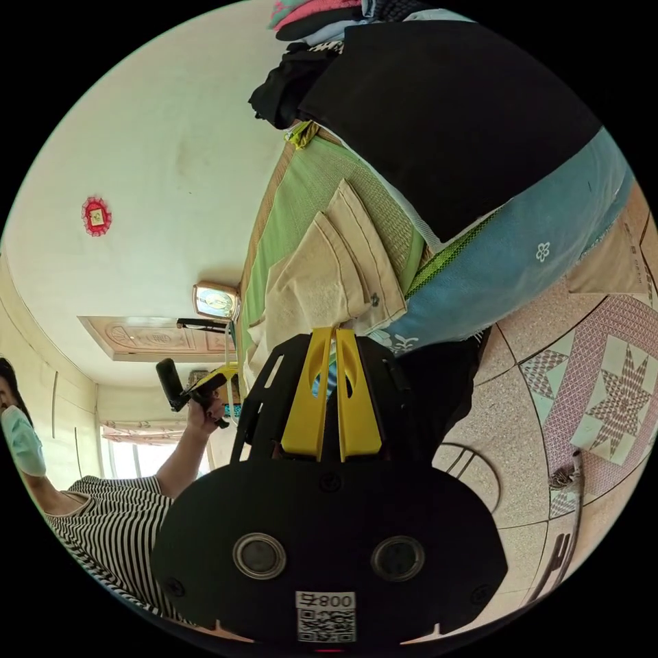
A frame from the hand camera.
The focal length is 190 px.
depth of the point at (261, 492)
41 millimetres from the camera.
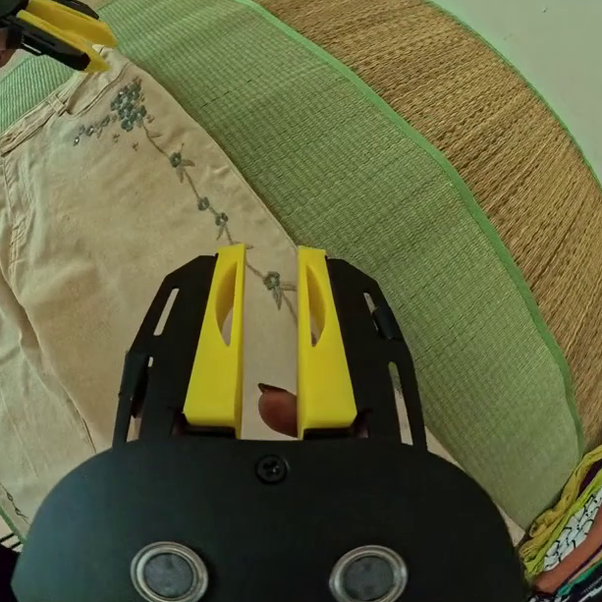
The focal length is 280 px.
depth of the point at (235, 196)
177 millimetres from the camera.
